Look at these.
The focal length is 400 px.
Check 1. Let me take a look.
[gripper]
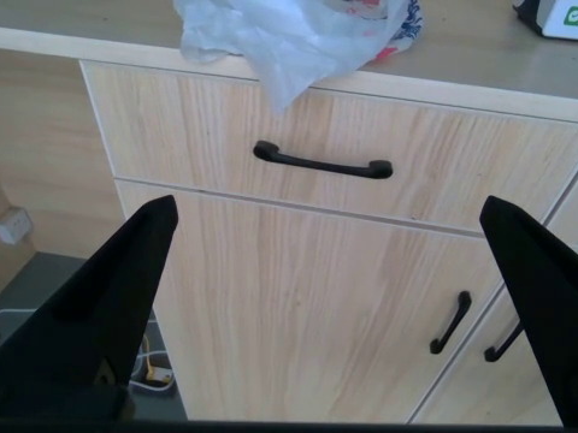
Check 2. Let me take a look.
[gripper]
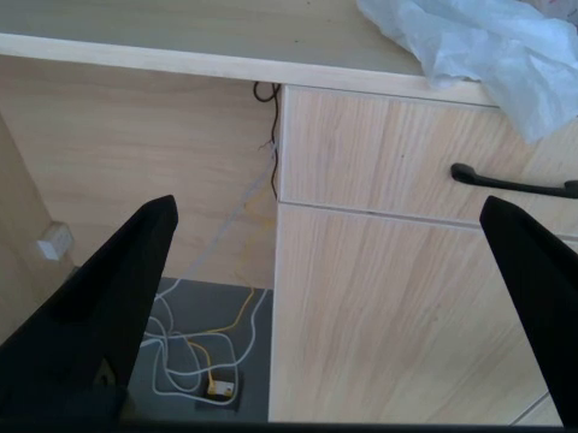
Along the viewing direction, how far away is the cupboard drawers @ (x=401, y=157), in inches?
about 14.2in

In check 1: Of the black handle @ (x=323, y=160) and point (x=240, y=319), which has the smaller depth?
the black handle @ (x=323, y=160)

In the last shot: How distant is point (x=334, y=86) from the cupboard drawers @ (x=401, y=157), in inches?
about 3.6in

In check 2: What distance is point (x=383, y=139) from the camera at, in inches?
about 13.8in

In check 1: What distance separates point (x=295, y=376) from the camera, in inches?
about 25.7in

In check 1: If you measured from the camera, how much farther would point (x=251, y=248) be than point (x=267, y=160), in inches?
about 4.1in

